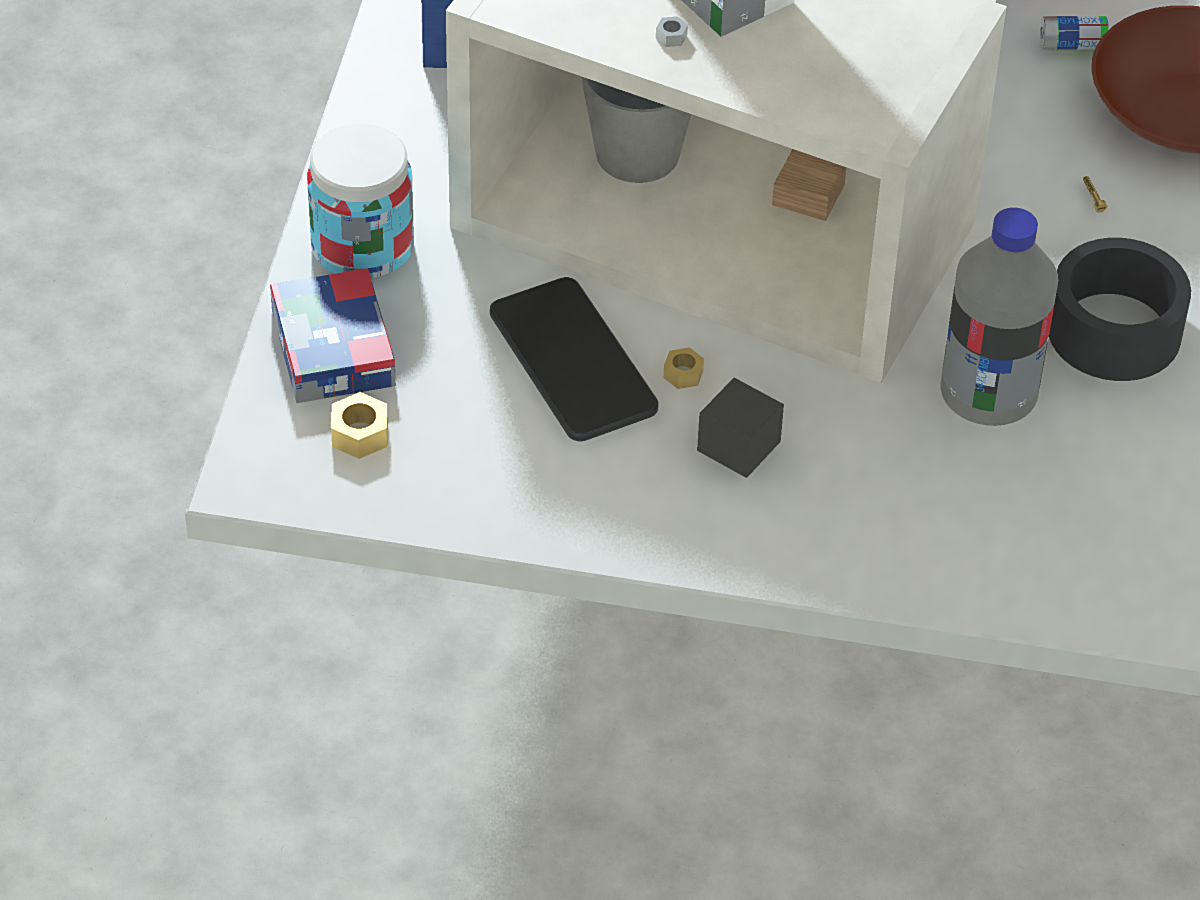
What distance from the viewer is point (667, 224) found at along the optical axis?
250.9cm

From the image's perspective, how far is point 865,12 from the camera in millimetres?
2375

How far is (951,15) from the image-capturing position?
7.792 feet

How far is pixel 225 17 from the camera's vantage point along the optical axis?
3.86 meters

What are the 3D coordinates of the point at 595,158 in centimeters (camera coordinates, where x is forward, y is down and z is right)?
(255.3, -21.8, -0.3)

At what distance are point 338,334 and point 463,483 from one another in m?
0.15

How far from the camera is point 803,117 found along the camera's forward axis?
7.558 ft

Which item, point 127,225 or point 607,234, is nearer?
point 607,234

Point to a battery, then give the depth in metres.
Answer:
(1072, 32), 2.651 metres

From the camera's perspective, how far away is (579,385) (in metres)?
2.42

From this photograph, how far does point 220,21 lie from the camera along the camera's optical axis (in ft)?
12.66

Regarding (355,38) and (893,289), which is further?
(355,38)

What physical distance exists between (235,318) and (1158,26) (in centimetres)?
123.0

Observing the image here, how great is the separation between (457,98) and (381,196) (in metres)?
0.09

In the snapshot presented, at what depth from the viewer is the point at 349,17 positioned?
152.31 inches

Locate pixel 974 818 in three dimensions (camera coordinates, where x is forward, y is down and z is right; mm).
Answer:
(3157, 341, 347)

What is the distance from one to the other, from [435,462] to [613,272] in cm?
21.4

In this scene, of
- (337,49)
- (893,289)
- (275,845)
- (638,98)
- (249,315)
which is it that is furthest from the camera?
(337,49)
